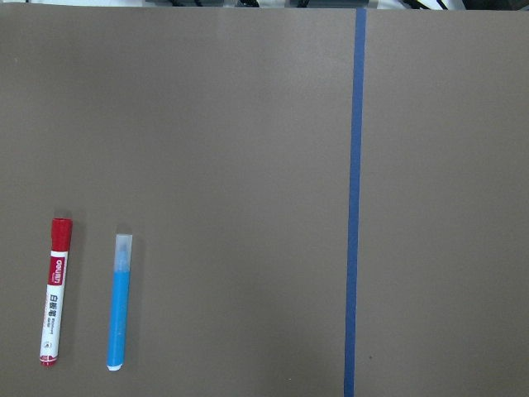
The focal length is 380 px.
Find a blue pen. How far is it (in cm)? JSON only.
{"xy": [124, 240], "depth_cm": 37.0}
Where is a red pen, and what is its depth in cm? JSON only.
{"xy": [61, 227], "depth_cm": 36.6}
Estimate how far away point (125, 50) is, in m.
0.37
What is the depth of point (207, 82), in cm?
37.5
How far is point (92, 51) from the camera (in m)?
0.37
